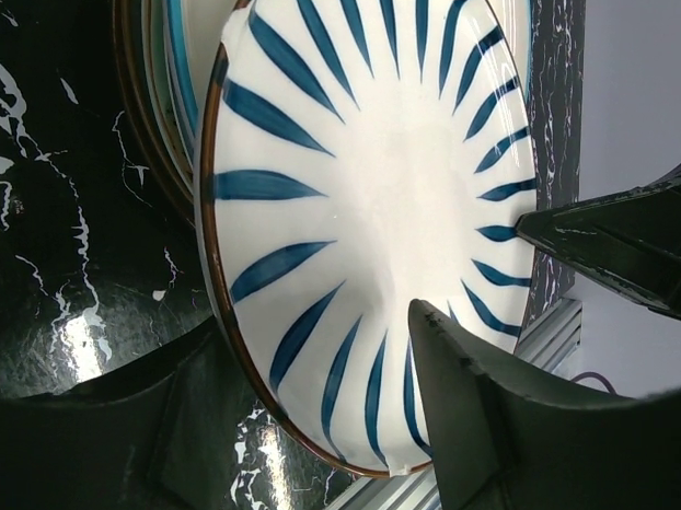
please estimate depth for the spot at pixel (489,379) Depth: 80 mm.
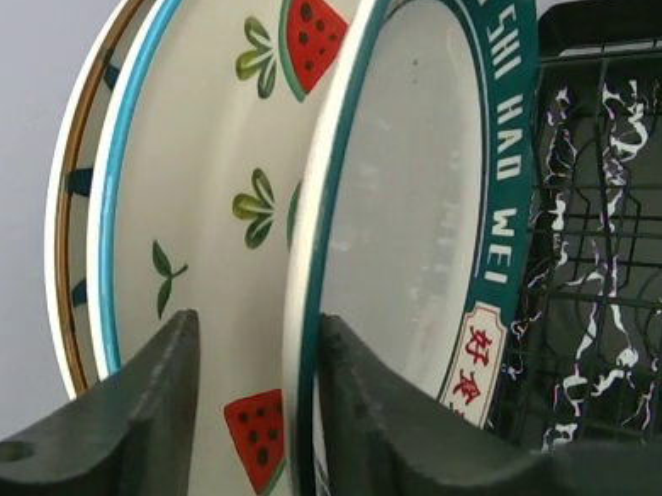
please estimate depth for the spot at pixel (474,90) Depth: 224 mm.
